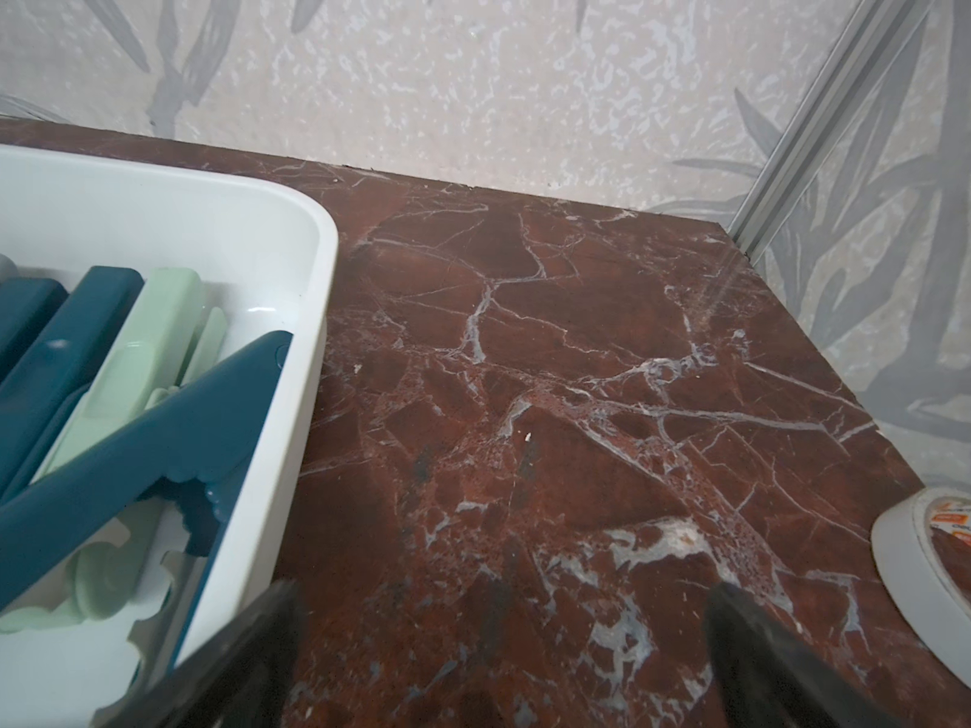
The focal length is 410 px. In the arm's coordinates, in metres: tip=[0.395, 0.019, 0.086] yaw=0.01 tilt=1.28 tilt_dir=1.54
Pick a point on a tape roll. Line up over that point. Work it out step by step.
Tape roll: at (963, 656)
Spot straight below the gripper: (468, 681)
Error right in the image ≈ 0.213 m
Error up in the image ≈ 0.017 m
Image right, in the arm's axes = (cos(yaw), sin(yaw)) = (cos(0.01), sin(0.01)) = (1.000, 0.010)
Image up, in the arm's axes = (-sin(yaw), cos(yaw)) = (-0.010, 1.000)
Move = error right · image right + error up · image up = 0.213 · (1.000, 0.010) + 0.017 · (-0.010, 1.000) = (0.213, 0.019) m
Goal = tip + move = (0.395, 0.019) + (0.213, 0.019) = (0.608, 0.038) m
Length of the move = √(0.213² + 0.019²) = 0.214 m
Lined up before the move (within 0.02 m)? 0.214 ≥ 0.02, so no
